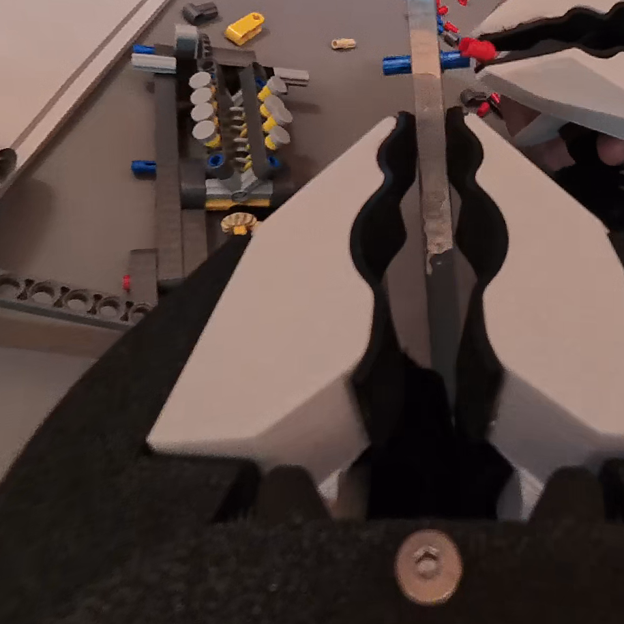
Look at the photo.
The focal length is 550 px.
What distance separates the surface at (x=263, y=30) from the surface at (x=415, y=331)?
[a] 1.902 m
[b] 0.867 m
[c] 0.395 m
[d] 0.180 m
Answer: d
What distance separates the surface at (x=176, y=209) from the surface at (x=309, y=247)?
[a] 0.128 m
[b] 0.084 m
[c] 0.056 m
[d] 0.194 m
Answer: a
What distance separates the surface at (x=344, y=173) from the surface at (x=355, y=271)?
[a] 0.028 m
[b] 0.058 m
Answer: a
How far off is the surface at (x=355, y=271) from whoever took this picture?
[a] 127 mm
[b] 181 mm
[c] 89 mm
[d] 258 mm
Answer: c
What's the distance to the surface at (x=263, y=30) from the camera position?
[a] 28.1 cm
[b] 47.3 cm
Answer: a
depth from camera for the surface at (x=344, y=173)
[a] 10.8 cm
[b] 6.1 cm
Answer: a
